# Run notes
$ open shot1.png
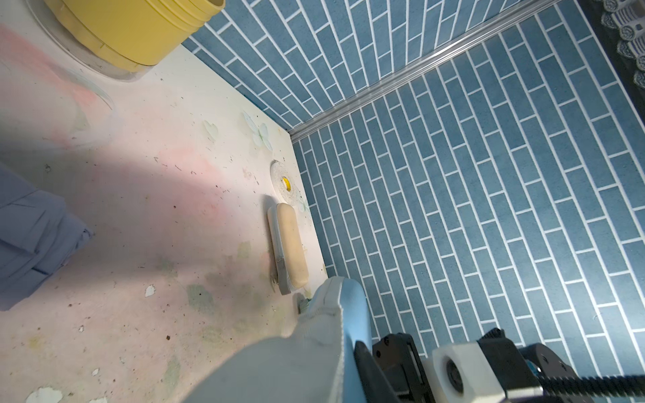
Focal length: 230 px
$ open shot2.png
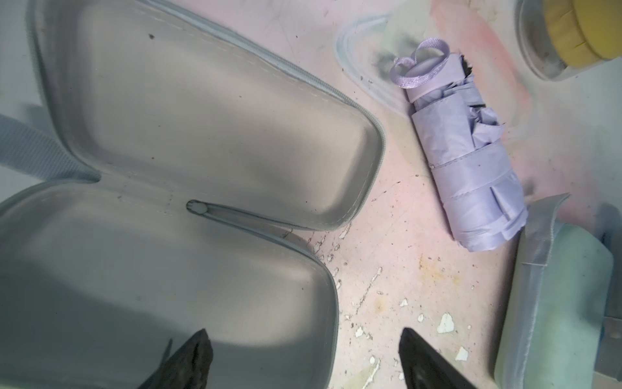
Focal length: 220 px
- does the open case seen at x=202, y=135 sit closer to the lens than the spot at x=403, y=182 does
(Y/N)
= Y.
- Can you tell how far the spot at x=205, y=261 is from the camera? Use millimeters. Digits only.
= 139
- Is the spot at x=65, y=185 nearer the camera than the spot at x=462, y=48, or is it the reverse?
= spot at x=65, y=185
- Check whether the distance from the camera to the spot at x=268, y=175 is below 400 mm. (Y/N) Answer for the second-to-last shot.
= N.
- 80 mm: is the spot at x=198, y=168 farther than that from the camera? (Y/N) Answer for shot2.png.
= Y.
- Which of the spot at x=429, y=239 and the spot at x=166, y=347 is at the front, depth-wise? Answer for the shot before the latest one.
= spot at x=166, y=347
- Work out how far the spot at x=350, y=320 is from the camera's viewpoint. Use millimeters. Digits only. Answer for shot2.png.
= 172
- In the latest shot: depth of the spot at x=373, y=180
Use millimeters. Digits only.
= 178
